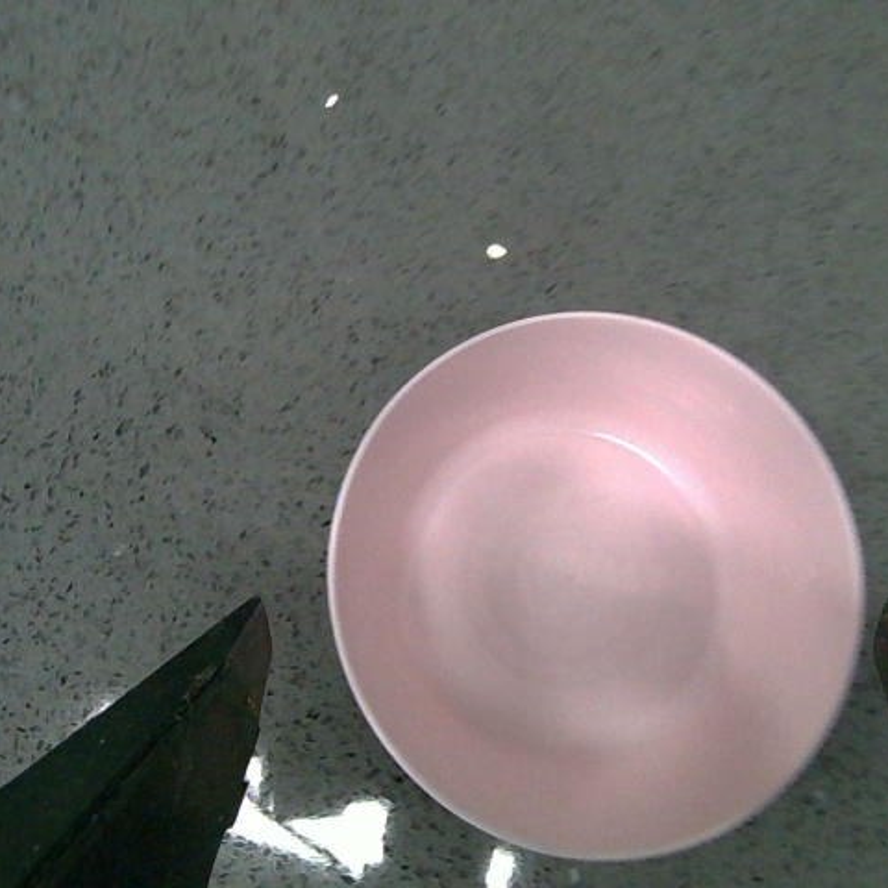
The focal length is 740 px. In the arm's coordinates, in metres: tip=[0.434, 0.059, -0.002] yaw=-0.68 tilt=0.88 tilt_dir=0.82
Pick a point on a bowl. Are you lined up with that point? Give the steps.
Bowl: pixel (598, 572)
Going straight down, the gripper lands at: (493, 668)
Gap right in the picture ≈ 0.028 m
Gap up in the picture ≈ 0.025 m
Picture right, in the arm's axes = (cos(yaw), sin(yaw)) = (cos(-0.68), sin(-0.68)) = (0.778, -0.629)
Picture up, in the arm's axes = (-sin(yaw), cos(yaw)) = (0.629, 0.778)
Move = gap right × picture right + gap up × picture up = 0.028 × (0.778, -0.629) + 0.025 × (0.629, 0.778) = (0.038, 0.002) m
Goal = tip + move = (0.434, 0.059) + (0.038, 0.002) = (0.472, 0.061) m
Length of the move = √(0.038² + 0.002²) = 0.038 m
Lined up (within 0.02 m)? 0.038 ≥ 0.02, so no
